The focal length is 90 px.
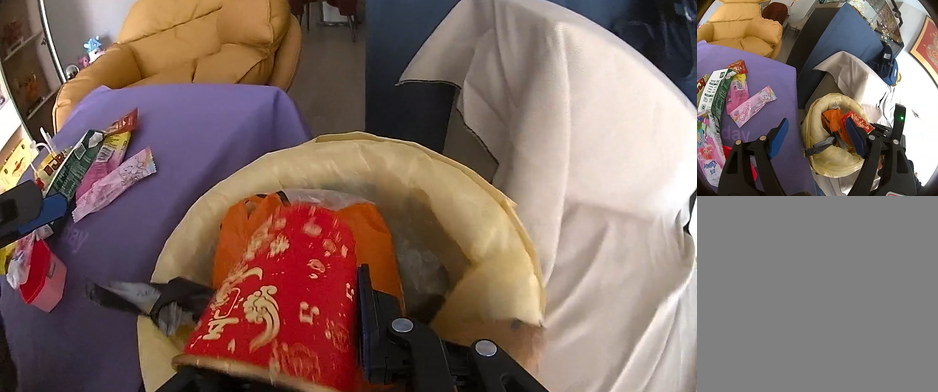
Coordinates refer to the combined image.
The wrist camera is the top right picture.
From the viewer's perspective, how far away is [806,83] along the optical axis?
2.163 feet

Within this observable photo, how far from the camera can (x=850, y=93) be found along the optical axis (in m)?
0.435

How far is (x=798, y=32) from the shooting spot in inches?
96.09

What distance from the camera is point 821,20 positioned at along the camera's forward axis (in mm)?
437

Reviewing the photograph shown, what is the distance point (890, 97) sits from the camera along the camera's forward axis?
69.9 centimetres

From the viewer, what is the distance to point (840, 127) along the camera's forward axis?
22.6 cm

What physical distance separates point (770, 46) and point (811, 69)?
0.295 m

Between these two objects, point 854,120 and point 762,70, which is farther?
point 762,70

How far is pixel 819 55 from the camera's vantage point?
20.23 inches

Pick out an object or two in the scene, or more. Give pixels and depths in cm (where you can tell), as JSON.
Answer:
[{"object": "grey wrapper", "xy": [817, 149], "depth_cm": 13.9}, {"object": "small red packet", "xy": [737, 66]}, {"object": "purple tablecloth", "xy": [775, 81], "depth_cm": 24.7}, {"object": "pink candy wrapper", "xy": [752, 107], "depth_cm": 14.9}]

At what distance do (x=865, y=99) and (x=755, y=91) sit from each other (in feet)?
1.967

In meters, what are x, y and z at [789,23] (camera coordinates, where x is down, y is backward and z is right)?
(-2.289, -2.163, -0.868)

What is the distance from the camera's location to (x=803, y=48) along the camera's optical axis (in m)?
0.600

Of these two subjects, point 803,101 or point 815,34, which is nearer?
point 815,34

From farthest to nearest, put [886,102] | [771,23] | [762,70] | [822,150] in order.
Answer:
[886,102] > [771,23] > [762,70] > [822,150]

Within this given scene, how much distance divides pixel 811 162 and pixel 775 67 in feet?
0.985

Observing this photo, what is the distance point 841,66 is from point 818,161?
48.0cm

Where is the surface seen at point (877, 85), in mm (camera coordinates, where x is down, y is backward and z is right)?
(-69, -503, 400)
